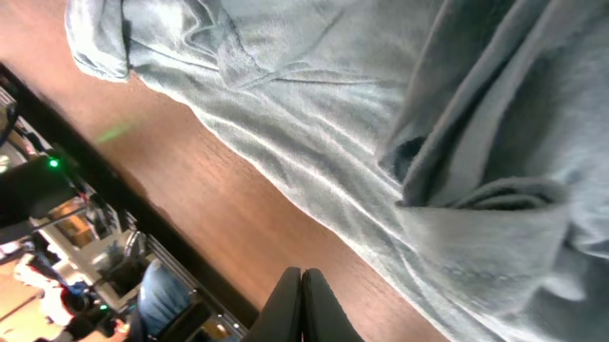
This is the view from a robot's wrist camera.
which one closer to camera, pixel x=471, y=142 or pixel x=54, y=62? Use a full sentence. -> For pixel x=471, y=142 versus pixel x=54, y=62, closer to the camera is pixel x=471, y=142.
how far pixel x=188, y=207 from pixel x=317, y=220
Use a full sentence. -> The 3D distance between pixel x=188, y=207 and pixel x=317, y=220 comes to 16.4 cm.
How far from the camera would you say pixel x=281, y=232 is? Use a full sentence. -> Looking through the camera, pixel x=281, y=232 is about 21.5 cm away.
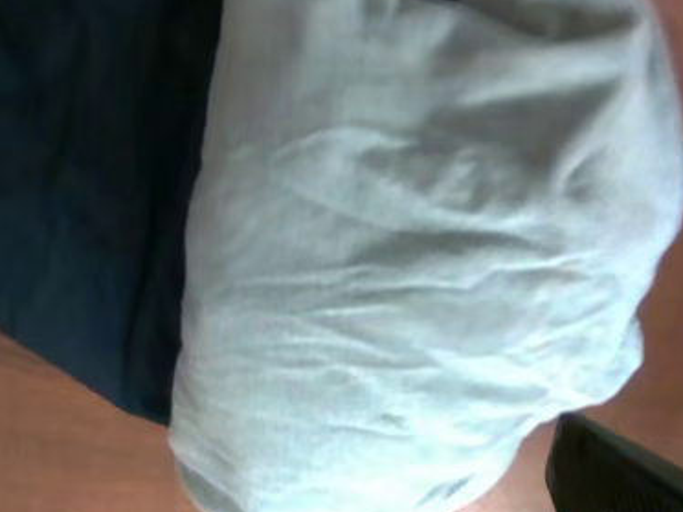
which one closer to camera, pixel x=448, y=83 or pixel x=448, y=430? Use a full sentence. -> For pixel x=448, y=83 versus pixel x=448, y=430, closer to the camera is pixel x=448, y=83.
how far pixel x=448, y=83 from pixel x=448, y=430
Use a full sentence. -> The 3D distance between pixel x=448, y=83 and pixel x=448, y=430 comes to 12.9 cm.
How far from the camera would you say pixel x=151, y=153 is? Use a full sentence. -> Looking through the camera, pixel x=151, y=153 is about 22.2 cm away.
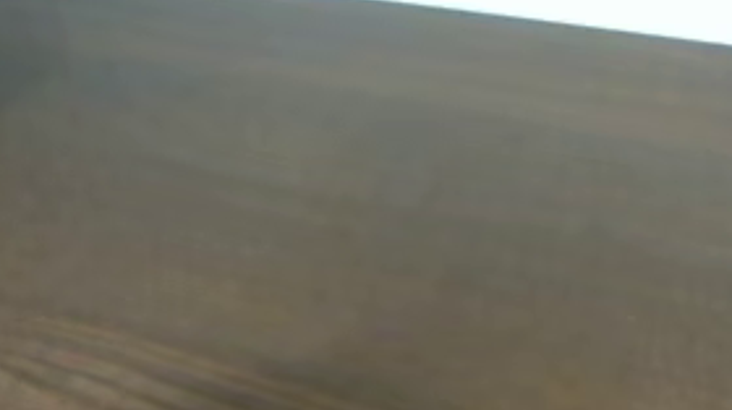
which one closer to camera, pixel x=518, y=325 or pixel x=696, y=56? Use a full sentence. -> For pixel x=518, y=325 versus pixel x=696, y=56, closer to the camera is pixel x=518, y=325.
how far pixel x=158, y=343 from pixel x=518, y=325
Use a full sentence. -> The 3D distance between pixel x=158, y=343 and pixel x=518, y=325 comes to 14.6 cm.
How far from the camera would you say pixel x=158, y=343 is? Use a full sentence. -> Looking through the camera, pixel x=158, y=343 is about 34.9 cm away.
